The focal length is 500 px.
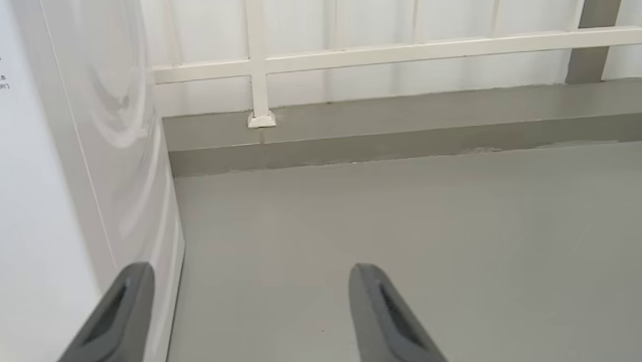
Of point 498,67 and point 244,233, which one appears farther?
point 498,67

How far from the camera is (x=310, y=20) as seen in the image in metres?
1.342

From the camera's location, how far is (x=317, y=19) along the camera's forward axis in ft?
4.412

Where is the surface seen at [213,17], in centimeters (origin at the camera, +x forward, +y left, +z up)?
(129.5, 27.9, 41.9)

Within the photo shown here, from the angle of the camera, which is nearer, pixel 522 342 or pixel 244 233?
pixel 522 342

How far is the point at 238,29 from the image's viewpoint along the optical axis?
1.315 m

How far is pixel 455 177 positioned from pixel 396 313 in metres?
1.153

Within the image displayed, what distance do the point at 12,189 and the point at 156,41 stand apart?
1002mm

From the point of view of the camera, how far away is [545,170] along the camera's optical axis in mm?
1223

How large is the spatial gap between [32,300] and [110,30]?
1.038 ft

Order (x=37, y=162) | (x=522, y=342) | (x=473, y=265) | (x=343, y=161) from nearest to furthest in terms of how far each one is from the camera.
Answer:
(x=37, y=162) → (x=522, y=342) → (x=473, y=265) → (x=343, y=161)

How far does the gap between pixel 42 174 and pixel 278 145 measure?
0.903 m

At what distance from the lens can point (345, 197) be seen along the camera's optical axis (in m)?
1.141

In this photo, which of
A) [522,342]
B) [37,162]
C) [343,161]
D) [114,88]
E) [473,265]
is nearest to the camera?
[37,162]

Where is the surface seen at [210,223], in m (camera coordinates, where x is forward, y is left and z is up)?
(1.057, 0.241, -0.093)

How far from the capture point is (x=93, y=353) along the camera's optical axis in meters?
0.075

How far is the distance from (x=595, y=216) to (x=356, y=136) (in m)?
0.534

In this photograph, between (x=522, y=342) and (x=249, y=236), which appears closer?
(x=522, y=342)

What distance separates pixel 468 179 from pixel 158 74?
31.87 inches

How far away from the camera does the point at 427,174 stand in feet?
4.031

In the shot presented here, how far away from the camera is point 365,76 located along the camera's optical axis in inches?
58.30

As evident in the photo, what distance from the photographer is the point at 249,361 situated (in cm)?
69.6

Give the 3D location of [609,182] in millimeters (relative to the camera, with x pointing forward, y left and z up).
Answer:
(1164, -608, -9)
